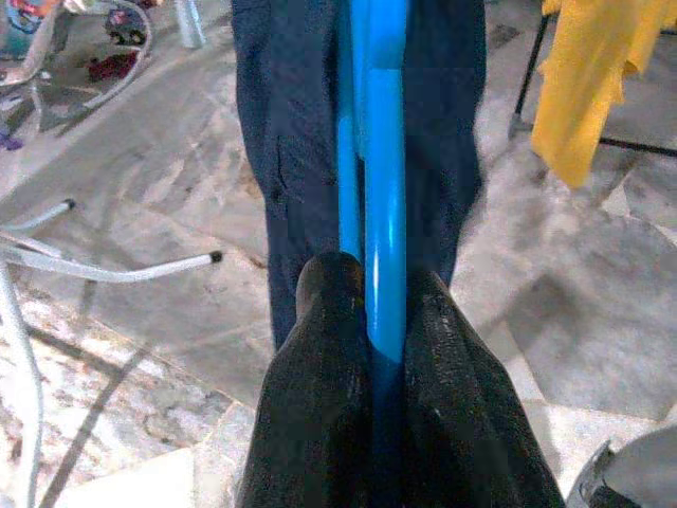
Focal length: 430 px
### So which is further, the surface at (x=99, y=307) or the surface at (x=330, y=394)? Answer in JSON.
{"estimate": "surface at (x=99, y=307)"}

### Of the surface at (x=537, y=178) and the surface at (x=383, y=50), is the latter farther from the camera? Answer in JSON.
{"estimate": false}

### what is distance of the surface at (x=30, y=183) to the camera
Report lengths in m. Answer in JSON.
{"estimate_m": 1.149}

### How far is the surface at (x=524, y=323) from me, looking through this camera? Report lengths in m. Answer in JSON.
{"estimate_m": 0.818}

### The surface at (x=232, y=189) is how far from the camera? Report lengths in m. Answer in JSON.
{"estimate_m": 1.077}

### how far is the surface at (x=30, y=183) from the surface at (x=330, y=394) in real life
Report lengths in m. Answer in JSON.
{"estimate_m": 1.390}

